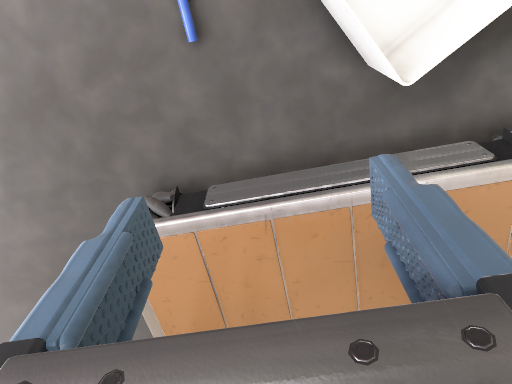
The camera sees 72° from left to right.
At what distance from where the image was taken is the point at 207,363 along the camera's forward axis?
0.199 feet

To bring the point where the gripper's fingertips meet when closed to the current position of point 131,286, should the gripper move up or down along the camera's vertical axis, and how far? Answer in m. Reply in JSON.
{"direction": "down", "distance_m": 0.029}

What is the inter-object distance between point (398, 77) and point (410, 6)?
0.139 meters

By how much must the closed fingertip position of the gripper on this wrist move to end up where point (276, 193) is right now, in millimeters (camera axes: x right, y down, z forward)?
(23, -4, 260)

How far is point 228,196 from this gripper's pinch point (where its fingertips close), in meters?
0.278

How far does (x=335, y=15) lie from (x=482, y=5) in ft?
0.474

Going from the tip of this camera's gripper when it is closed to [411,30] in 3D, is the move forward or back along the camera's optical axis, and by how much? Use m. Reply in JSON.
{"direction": "forward", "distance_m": 0.278}

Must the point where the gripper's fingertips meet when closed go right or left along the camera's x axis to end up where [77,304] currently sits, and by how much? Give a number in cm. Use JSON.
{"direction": "left", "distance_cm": 5.0}

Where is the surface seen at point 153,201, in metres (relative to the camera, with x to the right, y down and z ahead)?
(-0.140, 0.013, 0.483)

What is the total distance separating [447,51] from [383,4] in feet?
0.407

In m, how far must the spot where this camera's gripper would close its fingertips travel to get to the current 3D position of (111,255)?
0.063

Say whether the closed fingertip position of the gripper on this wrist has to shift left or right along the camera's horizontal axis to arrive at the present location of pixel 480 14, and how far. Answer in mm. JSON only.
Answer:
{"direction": "right", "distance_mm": 216}

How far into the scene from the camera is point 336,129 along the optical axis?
1.625ft

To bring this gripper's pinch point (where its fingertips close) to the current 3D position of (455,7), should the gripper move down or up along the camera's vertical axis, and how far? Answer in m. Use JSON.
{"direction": "up", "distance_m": 0.211}

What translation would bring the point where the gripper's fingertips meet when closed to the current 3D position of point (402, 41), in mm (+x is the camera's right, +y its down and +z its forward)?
(179, -191, 281)

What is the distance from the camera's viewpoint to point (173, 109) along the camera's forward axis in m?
0.482

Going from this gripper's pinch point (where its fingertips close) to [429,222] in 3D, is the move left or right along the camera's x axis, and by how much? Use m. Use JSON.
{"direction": "right", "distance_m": 0.047}

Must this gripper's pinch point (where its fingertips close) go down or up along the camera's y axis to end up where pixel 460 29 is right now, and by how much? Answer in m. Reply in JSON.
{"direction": "up", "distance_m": 0.166}

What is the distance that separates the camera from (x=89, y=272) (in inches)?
4.29

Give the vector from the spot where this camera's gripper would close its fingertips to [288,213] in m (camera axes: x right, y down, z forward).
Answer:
(0.035, 0.019, 0.245)
